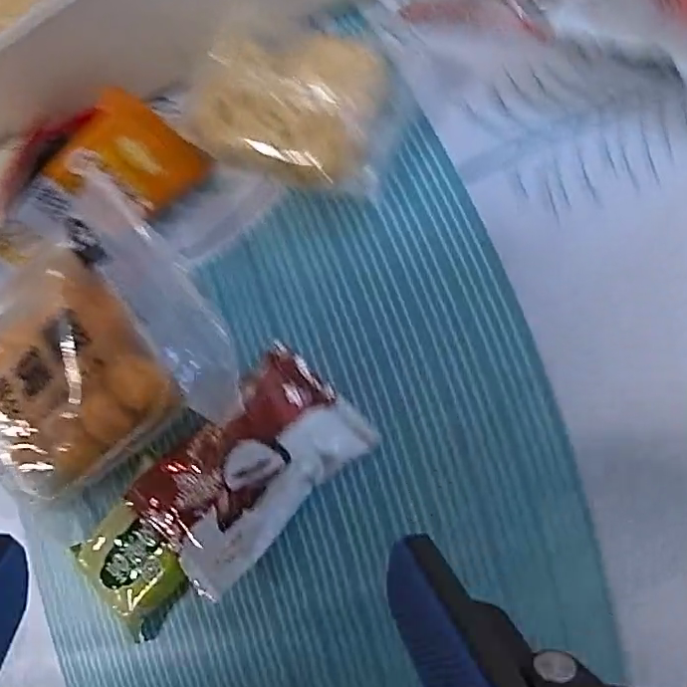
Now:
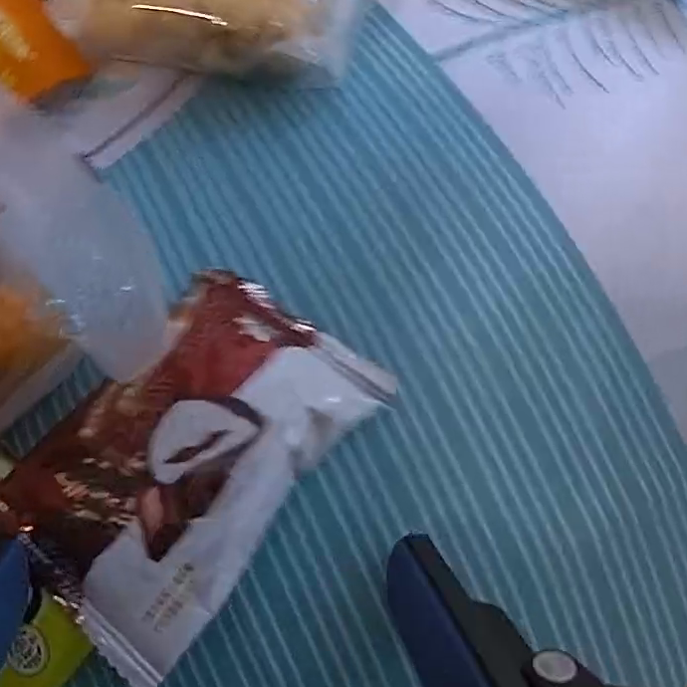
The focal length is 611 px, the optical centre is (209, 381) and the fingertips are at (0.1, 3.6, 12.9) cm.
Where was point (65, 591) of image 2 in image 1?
[173, 542]
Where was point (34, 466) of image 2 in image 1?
[161, 468]
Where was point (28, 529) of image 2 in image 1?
[155, 505]
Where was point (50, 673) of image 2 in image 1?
[163, 584]
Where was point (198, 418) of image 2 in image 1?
[253, 451]
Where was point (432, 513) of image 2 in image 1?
[399, 522]
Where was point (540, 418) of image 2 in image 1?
[481, 472]
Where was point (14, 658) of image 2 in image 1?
[143, 574]
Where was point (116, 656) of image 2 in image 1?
[199, 580]
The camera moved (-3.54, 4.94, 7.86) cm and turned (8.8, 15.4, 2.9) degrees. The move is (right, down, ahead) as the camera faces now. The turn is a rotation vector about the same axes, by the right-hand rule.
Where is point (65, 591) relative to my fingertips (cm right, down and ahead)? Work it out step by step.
Match in image 1: (173, 542)
Lens distortion: too large to triangulate
Estimated depth ≈ 11.7 cm
Right of the camera ≈ -2.9 cm
Down from the camera ≈ 4.3 cm
Offset = (right, down, depth) - fingertips = (-2.9, 4.3, 11.7) - (0.1, 3.6, 12.9) = (-3.0, 0.7, -1.2) cm
Would the fingertips close on that exact spot? maybe
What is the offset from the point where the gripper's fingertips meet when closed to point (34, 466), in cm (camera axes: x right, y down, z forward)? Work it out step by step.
Match in image 1: (161, 468)
Lens distortion: small
With the camera's turn undone = (161, 468) rotated by (-8.8, -15.4, -2.9) degrees = (-10, 583)
Disparity in y = 583 - 466 = 117 px
Pixels from centre = 583 - 381 = 202 px
Depth = (focal length * move down - pixels from centre * move ahead) / disparity = (611 * 4.94 - 202 * 7.86) / 117 = (3018.34 - 1587.72) / 117 = 1430.62 / 117 = 12.2 cm
Right of the camera = (x - centre x) * depth / focal length = (34 - 209) * 12.2 / 611 = -3.5 cm
Down from the camera = (y - centre y) * depth / focal length = (466 - 381) * 12.2 / 611 = 1.7 cm
Offset = (right, down, depth) - fingertips = (-3.5, 1.7, 12.2) - (0.1, 3.6, 12.9) = (-3.6, -1.9, -0.7) cm
Would the fingertips close on that exact spot? no
